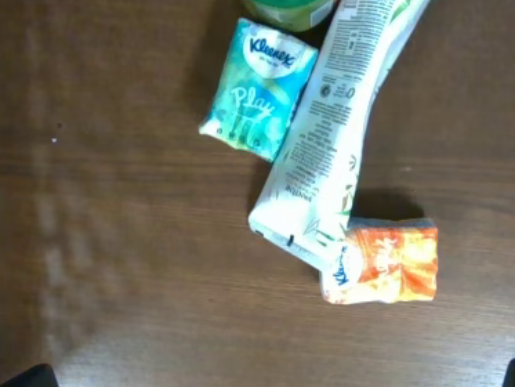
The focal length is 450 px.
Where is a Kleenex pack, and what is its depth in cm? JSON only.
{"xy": [260, 104], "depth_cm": 26.8}
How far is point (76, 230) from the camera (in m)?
0.33
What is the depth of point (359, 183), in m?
0.31
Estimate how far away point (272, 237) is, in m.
0.30
